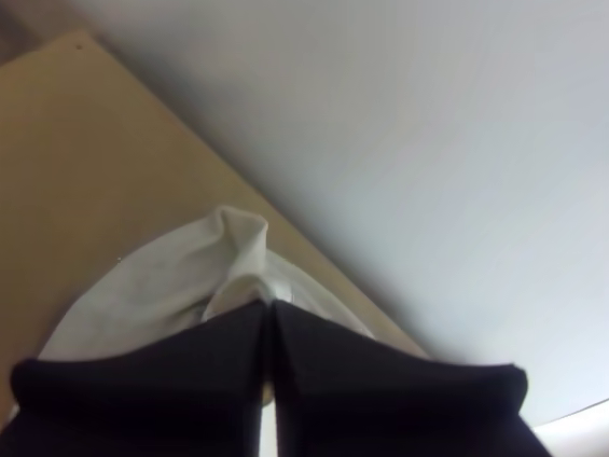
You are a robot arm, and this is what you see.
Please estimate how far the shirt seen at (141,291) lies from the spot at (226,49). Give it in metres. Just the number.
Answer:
0.331
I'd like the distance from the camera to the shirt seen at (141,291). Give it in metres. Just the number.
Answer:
0.265
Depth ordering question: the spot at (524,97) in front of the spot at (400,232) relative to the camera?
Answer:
yes
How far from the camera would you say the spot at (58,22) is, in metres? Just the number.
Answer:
0.432
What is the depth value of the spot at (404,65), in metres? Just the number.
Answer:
0.405
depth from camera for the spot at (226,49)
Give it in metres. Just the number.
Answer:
0.435
